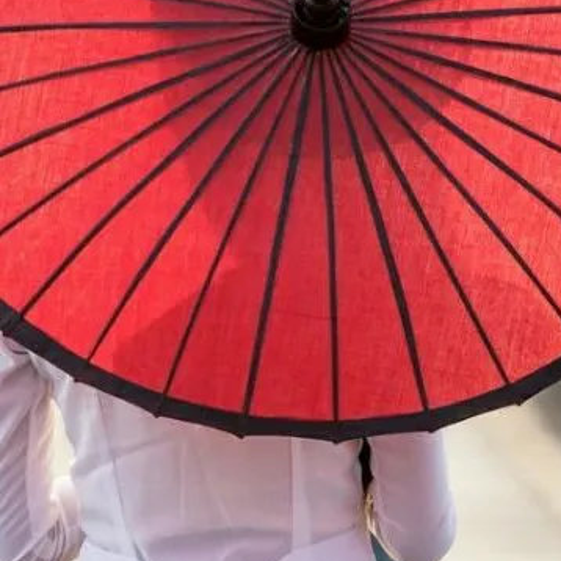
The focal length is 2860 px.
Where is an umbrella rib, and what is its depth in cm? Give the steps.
Pixel: (279, 232)
Endpoints: (245, 414), (314, 54)
Apparent size = sqrt((314 - 245)^2 + (414 - 54)^2) = 367 px
Physical size ≈ 34.8 cm
Depth = focal length * physical size / apparent size = 2860 * 34.8 / 367 = 271.2 cm
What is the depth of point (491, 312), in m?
2.753
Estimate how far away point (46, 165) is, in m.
2.725
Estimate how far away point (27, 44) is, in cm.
274.6
